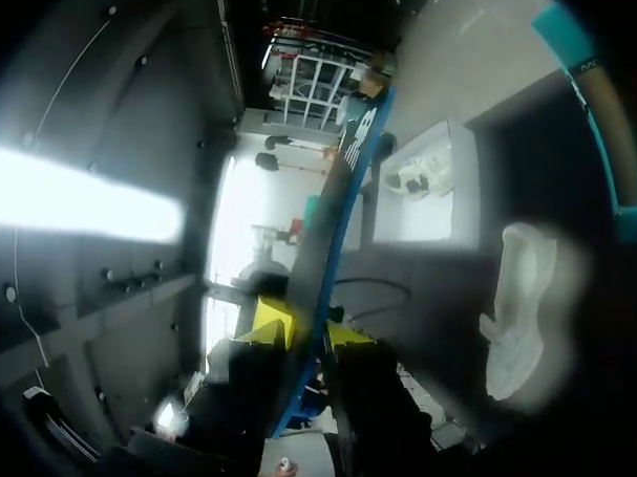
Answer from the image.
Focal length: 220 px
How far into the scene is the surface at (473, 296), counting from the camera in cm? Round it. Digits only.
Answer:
38
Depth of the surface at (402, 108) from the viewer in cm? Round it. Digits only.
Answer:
222
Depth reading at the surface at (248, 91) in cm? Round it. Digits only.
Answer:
417
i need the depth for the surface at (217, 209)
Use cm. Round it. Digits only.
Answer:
442
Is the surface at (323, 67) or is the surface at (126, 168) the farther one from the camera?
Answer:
surface at (323, 67)
